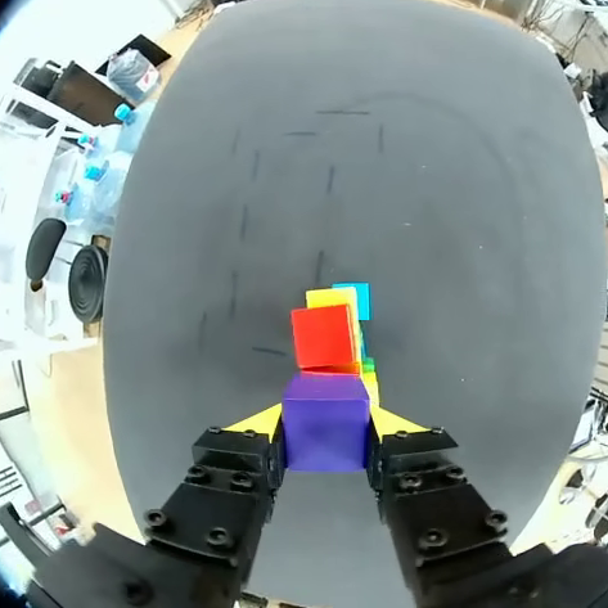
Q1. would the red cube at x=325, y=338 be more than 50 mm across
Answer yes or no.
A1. No.

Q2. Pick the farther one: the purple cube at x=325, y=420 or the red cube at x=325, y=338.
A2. red cube

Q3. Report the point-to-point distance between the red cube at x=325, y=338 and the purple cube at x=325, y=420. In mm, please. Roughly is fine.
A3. 49

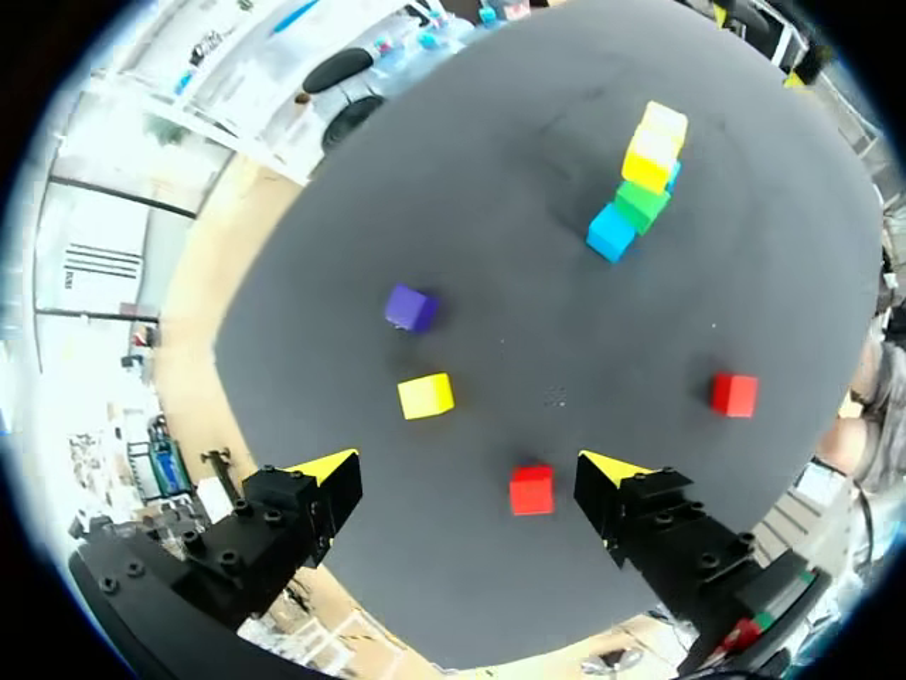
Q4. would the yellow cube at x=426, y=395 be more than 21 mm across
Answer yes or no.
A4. Yes.

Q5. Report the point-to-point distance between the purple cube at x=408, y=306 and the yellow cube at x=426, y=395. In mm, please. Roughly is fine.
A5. 73

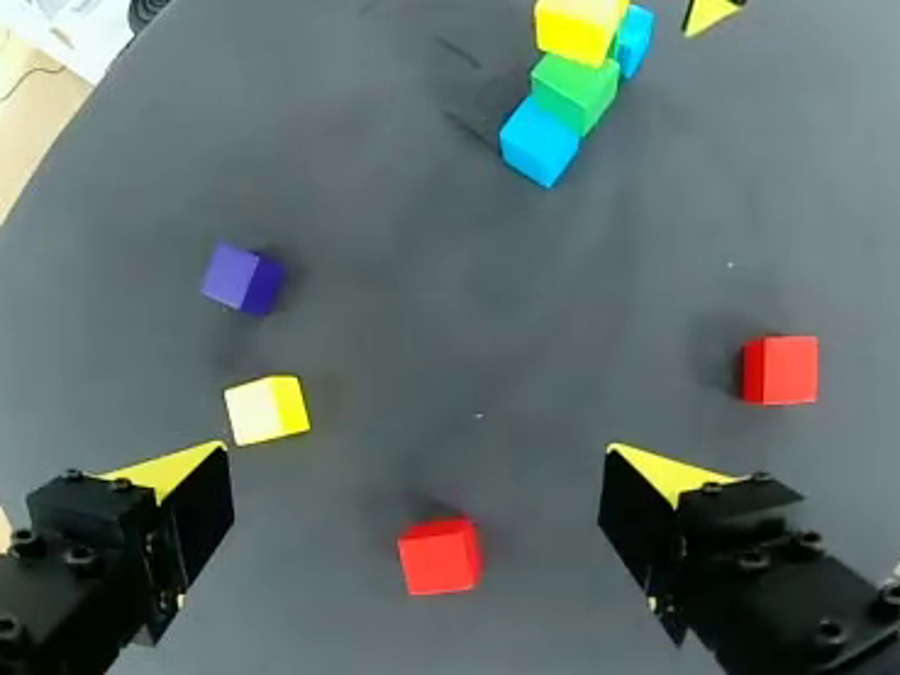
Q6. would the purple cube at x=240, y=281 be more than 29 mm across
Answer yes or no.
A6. Yes.

